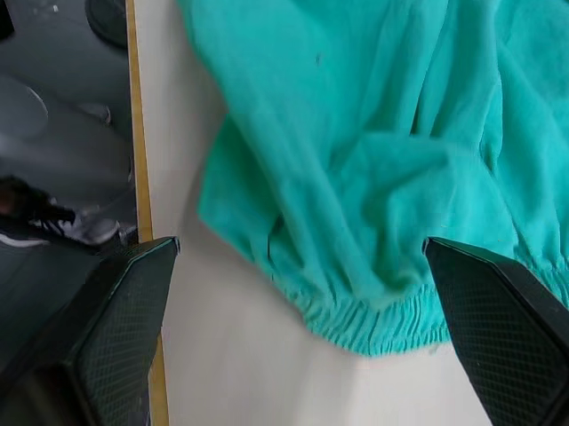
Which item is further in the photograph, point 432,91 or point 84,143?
point 84,143

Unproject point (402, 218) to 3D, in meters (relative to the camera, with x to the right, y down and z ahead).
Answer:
(0.038, 0.003, 0.113)

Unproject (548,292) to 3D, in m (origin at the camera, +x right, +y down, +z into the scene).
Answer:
(0.051, 0.016, 0.067)

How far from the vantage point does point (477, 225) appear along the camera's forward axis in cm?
12.2

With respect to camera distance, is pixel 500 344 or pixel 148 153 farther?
pixel 148 153

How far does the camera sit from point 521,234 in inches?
5.47

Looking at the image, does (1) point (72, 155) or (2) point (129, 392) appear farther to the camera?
(1) point (72, 155)

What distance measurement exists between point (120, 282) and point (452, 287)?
0.078 m

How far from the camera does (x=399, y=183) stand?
4.68 inches

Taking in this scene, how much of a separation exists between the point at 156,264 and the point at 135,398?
0.030m

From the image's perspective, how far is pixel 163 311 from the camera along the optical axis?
94 mm

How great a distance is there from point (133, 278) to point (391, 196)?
8.1cm

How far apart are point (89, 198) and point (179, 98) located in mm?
289

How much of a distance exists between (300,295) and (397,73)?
98 millimetres

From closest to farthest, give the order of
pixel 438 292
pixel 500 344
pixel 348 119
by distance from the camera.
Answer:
pixel 500 344 < pixel 438 292 < pixel 348 119

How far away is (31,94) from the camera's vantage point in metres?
0.320

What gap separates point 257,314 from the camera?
0.134m

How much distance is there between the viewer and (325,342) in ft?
0.445

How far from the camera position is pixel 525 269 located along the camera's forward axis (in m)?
0.073

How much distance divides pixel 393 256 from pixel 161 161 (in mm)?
104

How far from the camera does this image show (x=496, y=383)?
7.2cm

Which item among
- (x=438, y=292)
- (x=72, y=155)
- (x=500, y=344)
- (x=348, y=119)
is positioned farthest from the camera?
(x=72, y=155)

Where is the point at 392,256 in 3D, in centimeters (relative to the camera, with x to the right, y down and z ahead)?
(3.5, 1.5, 11.2)
